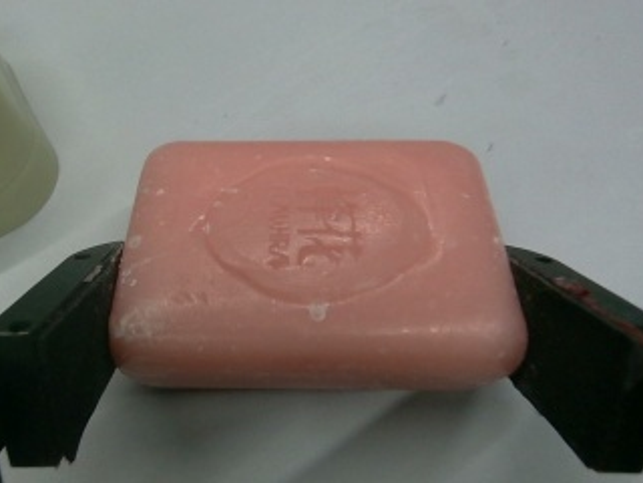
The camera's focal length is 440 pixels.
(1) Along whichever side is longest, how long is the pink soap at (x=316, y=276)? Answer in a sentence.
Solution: Tip to tip, the pink soap at (x=316, y=276) measures about 7.1 centimeters.
